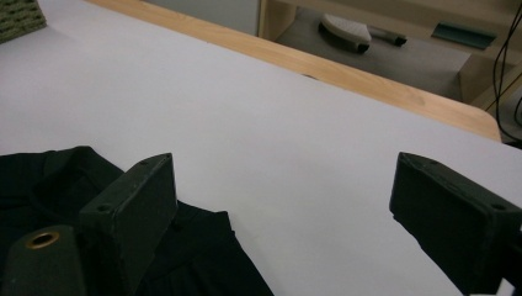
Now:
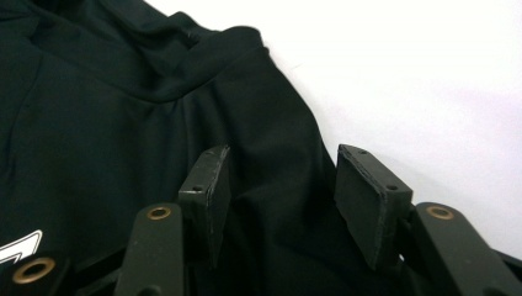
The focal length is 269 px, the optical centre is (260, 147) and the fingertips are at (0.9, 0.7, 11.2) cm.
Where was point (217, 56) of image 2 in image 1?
[197, 240]
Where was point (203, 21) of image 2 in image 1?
[186, 198]
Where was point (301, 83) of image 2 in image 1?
[261, 251]
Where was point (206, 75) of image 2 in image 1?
[187, 257]
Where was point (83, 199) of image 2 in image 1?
out of view
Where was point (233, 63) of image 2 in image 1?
[208, 247]
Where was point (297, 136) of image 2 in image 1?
out of view
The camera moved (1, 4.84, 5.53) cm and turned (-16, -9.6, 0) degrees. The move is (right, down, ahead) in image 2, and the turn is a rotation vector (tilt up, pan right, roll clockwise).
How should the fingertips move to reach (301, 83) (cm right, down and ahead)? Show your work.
Match in image 1: (261, 251)
Lens distortion: small
With the camera's turn undone = (261, 251) rotated by (16, 9.6, 0) degrees = (305, 172)
Parallax in y = 172 - 83 = 89 px
Pixels from centre = 172 - 147 = 25 px
Depth = (focal length * move down - pixels from centre * move ahead) / parallax = (269 * 4.84 - 25 * 5.53) / 89 = (1301.96 - 138.25) / 89 = 1163.71 / 89 = 13.1 cm
Right of the camera = (x - centre x) * depth / focal length = (301 - 260) * 13.1 / 269 = 2.0 cm
Down from the camera = (y - centre y) * depth / focal length = (83 - 147) * 13.1 / 269 = -3.1 cm
Offset = (right, down, depth) - fingertips = (2.0, -3.1, 13.1) - (0.9, 0.7, 11.2) = (1.1, -3.8, 1.9) cm
Would closing now pinch that exact spot? no
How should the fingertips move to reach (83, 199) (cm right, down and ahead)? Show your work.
Match in image 1: out of view, so can't triangulate
Depth ~ 10.7 cm
Right of the camera = (x - centre x) * depth / focal length = (83 - 260) * 10.7 / 269 = -7.0 cm
Down from the camera = (y - centre y) * depth / focal length = (199 - 147) * 10.7 / 269 = 2.1 cm
Offset = (right, down, depth) - fingertips = (-7.0, 2.1, 10.7) - (0.9, 0.7, 11.2) = (-7.9, 1.4, -0.5) cm
Would closing now pinch that exact spot? no
